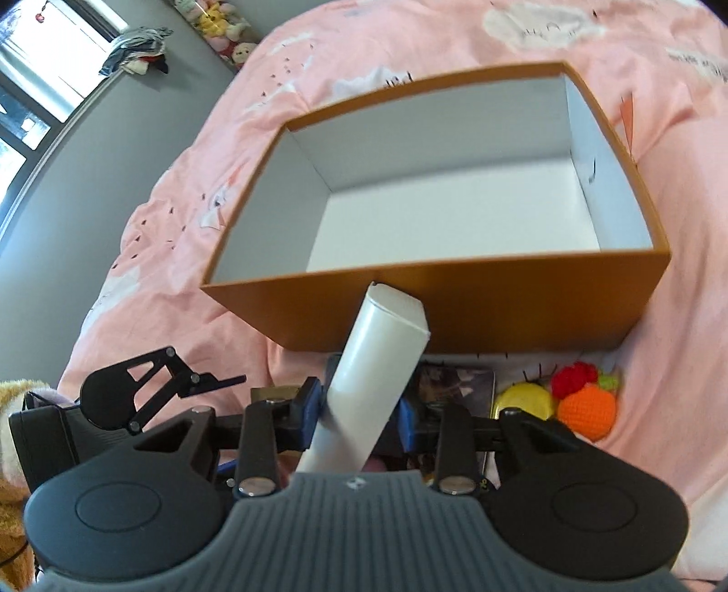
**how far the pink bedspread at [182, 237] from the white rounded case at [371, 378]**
~0.442 m.

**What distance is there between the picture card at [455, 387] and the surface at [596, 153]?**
~0.214 m.

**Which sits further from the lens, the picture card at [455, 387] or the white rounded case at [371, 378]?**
The picture card.

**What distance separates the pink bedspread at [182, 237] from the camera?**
~0.449 m.

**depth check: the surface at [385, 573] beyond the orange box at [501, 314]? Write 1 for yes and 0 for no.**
0

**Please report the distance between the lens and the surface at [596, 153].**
~0.196 m.

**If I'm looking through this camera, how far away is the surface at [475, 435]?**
~0.083 m.

